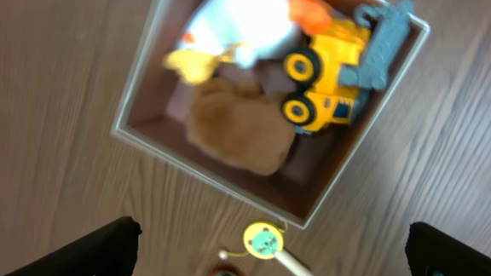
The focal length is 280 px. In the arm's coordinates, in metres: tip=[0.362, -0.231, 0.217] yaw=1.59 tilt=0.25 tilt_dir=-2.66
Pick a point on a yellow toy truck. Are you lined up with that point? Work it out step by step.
Yellow toy truck: pixel (325, 103)
Going straight down, the gripper lands at: (293, 129)
Offset right in the picture: about 0.027 m
Offset up in the picture: about 0.026 m
Picture right, in the arm's axes = (cos(yaw), sin(yaw)) = (cos(1.59), sin(1.59)) = (-0.019, 1.000)
Picture up, in the arm's axes = (-sin(yaw), cos(yaw)) = (-1.000, -0.019)
Move = offset right * picture right + offset up * picture up = 0.027 * (-0.019, 1.000) + 0.026 * (-1.000, -0.019) = (-0.027, 0.027) m
Target = tip + move = (0.362, -0.231) + (-0.027, 0.027) = (0.335, -0.204) m
Distance to move = sqrt((-0.027)^2 + 0.027^2) = 0.038 m
Lined up (within 0.02 m)? 0.038 >= 0.02, so no
